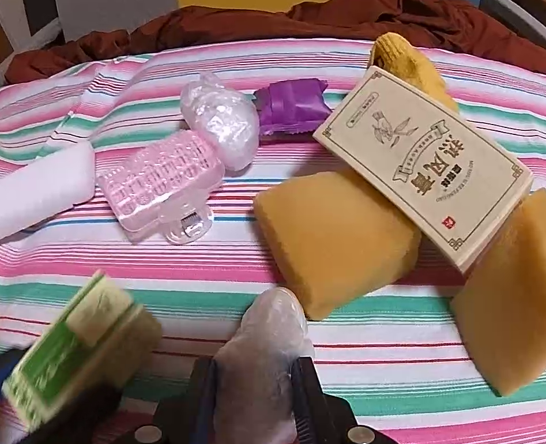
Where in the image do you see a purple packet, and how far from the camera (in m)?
(292, 104), 0.218 m

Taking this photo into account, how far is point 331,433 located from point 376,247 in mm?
83

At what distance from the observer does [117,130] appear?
265 millimetres

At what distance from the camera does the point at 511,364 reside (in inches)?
4.50

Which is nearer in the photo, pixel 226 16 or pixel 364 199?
pixel 364 199

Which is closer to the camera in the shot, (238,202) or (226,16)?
(238,202)

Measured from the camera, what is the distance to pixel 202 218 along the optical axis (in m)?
0.187

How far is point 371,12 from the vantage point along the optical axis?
41.2 cm

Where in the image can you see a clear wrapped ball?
(222, 121)

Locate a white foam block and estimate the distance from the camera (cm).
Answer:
[38,199], 19.6 cm

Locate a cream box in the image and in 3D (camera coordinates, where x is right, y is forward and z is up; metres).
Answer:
[424,165], at (0.063, 0.139, 0.025)

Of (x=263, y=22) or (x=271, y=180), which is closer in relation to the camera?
(x=271, y=180)

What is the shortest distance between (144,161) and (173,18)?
0.926 ft

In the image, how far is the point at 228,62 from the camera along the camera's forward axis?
0.318 meters

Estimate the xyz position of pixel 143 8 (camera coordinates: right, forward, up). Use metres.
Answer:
(-0.316, 0.753, 0.564)

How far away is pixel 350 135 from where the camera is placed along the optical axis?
0.533 feet

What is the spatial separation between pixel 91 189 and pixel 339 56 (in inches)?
9.79

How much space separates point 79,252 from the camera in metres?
0.187

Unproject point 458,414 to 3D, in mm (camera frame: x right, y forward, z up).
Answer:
(81, 120, -78)

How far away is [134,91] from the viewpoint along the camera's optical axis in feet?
1.002

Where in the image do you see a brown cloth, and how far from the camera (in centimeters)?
(283,21), 37.0 centimeters
